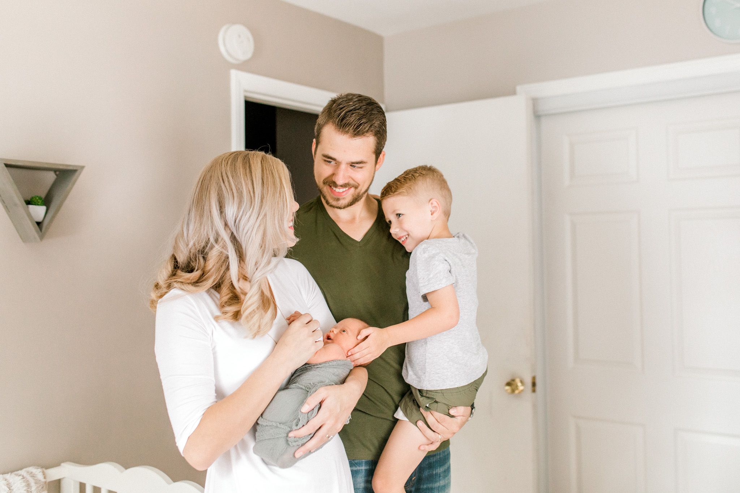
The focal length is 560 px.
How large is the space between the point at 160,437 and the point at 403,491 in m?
0.95

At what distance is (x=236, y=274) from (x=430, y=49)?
2116 millimetres

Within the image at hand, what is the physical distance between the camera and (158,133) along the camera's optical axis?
1955 mm

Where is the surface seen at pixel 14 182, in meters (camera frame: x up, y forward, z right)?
(0.18, 1.54, -0.98)

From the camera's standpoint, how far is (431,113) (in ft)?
8.46

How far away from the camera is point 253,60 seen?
228 cm

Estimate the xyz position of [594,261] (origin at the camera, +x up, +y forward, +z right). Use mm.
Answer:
(-69, 2518, 1015)

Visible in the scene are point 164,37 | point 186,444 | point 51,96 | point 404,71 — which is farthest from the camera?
point 404,71

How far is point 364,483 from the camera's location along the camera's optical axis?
155cm

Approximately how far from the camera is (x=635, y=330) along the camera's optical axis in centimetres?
241

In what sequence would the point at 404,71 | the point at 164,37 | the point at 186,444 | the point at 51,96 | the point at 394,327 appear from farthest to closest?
the point at 404,71 > the point at 164,37 > the point at 51,96 > the point at 394,327 > the point at 186,444

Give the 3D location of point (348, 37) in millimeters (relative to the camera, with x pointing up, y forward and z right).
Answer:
(1034, 2752, -106)

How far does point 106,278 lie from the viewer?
1804 mm

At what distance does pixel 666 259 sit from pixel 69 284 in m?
2.27

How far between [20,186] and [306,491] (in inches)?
47.4

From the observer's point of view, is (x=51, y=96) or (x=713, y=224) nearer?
(x=51, y=96)

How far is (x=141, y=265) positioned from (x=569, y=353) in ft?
6.19

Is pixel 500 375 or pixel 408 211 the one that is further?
pixel 500 375

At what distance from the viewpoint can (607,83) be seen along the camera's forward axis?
7.77 ft

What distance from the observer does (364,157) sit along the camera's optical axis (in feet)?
5.30

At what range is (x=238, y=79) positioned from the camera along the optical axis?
7.21 ft

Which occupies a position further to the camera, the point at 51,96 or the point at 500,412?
the point at 500,412

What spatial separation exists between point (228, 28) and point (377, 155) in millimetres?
936
